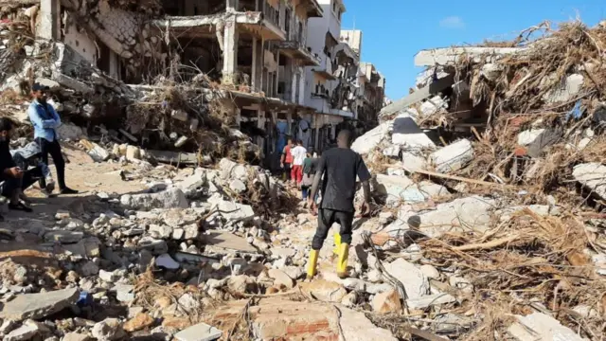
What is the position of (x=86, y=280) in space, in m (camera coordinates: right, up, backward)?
(-1.86, -0.95, -3.73)

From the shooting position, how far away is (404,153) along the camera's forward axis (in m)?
8.77

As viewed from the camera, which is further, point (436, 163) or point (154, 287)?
point (436, 163)

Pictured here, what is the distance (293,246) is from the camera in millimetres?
6246

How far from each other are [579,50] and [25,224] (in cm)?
851

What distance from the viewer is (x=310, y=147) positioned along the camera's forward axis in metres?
26.0

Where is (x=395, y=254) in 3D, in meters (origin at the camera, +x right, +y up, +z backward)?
(1.11, -1.01, -5.21)

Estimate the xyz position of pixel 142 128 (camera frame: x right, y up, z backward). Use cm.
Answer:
(-396, 104, -1069)

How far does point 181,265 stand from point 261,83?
15800 millimetres

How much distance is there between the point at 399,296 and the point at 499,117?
5.47 m

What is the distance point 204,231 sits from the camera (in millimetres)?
5859

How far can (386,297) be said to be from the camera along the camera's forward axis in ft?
12.9

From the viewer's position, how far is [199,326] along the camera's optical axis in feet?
10.6

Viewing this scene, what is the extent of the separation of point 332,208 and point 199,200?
3.44m

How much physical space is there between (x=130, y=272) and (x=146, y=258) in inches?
13.7

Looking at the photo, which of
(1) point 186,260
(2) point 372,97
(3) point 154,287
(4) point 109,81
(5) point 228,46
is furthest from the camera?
(2) point 372,97

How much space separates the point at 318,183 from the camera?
14.9 feet

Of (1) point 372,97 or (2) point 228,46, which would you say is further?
(1) point 372,97

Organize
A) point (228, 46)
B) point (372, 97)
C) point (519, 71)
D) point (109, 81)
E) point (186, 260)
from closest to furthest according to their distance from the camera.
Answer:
point (186, 260)
point (519, 71)
point (109, 81)
point (228, 46)
point (372, 97)

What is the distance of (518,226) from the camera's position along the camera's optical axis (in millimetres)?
5293

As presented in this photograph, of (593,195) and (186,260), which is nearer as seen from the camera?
(186,260)

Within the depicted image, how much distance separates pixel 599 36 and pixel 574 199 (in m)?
3.10

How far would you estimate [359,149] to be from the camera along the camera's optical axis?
34.7 ft
